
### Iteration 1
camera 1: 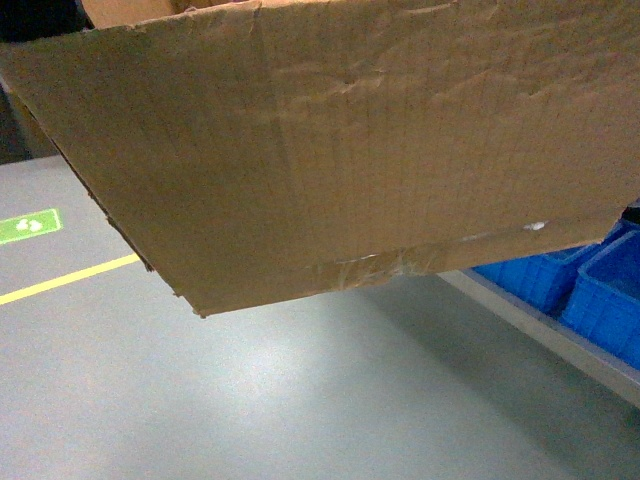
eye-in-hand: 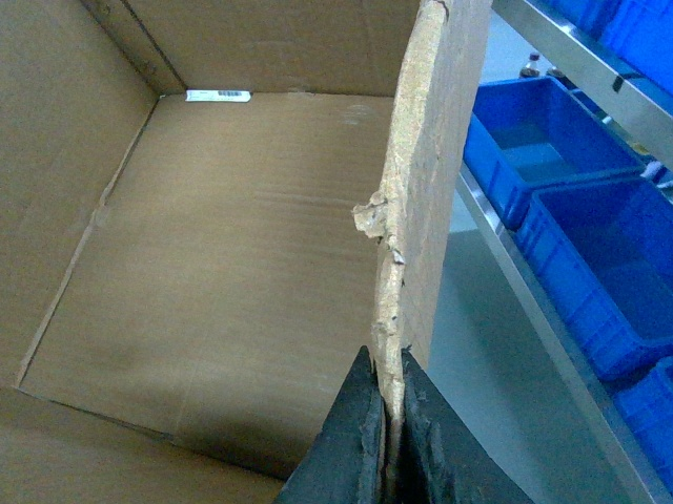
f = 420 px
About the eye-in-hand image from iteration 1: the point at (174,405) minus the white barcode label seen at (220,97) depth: -0.115 metres

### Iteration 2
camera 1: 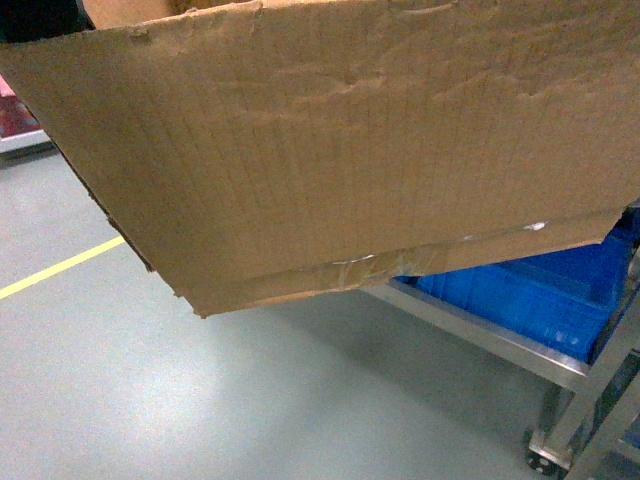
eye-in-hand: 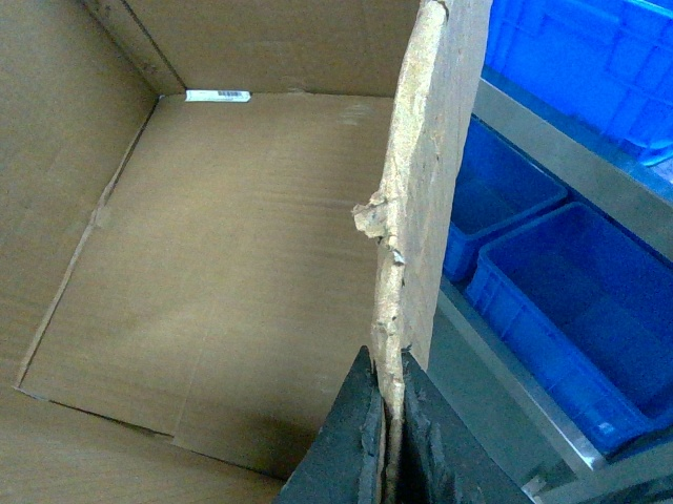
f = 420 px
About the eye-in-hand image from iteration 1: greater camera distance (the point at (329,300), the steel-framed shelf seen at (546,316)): The steel-framed shelf seen at (546,316)
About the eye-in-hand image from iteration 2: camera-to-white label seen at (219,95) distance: 0.393 metres
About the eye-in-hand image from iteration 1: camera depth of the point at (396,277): 0.087 metres
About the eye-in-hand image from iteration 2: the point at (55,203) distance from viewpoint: 0.326 metres
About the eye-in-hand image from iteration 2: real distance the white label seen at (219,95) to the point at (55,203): 0.169 metres
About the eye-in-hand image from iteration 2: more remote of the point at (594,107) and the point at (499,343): The point at (499,343)
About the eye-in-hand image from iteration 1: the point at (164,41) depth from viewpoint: 0.346 metres
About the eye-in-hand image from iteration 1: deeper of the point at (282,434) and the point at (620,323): The point at (620,323)
